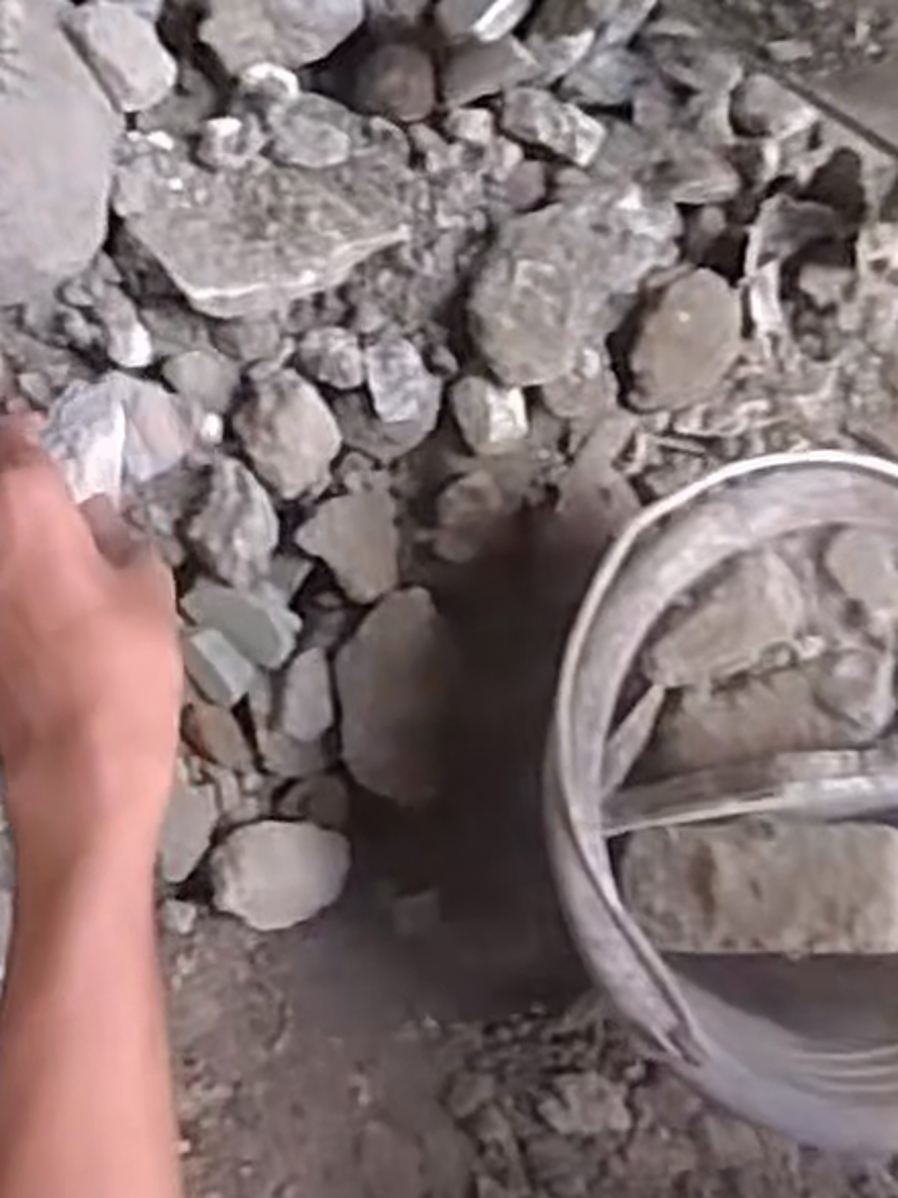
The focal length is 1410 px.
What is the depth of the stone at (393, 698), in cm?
61.9
